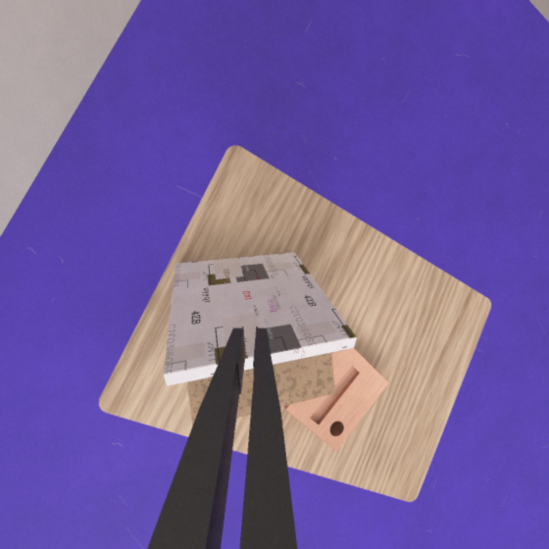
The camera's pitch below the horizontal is 75 deg.
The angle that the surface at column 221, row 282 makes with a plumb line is 30 deg.
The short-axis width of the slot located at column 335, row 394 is 1.3 cm.
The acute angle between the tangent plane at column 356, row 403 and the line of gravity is 90 deg.
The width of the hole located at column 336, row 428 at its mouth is 1.6 cm.
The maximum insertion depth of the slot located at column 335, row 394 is 0.5 cm.
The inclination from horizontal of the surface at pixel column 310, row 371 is 0 deg.
